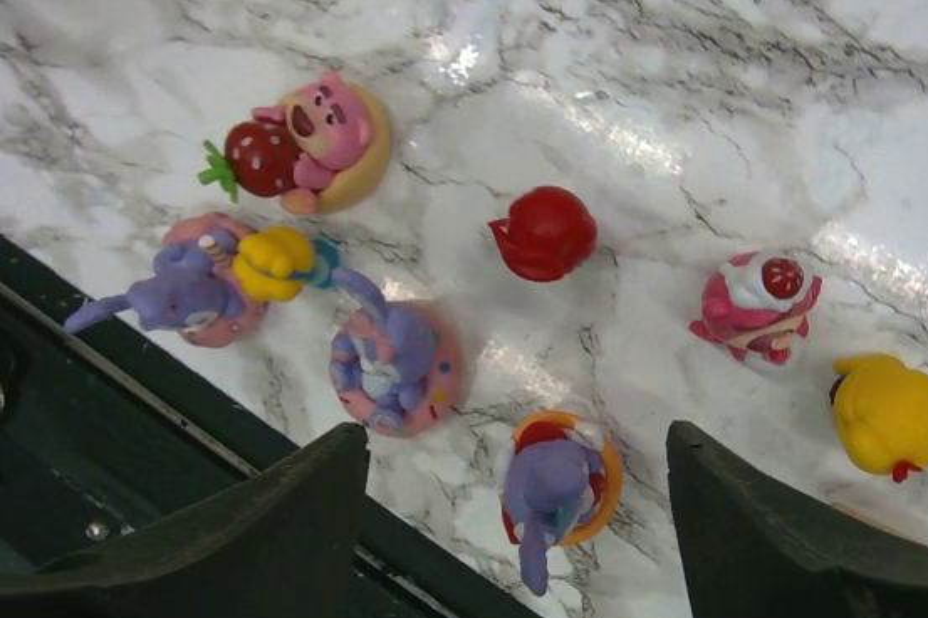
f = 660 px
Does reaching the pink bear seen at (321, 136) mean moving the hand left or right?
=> left
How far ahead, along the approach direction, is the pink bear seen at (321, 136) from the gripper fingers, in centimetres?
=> 16.0 centimetres
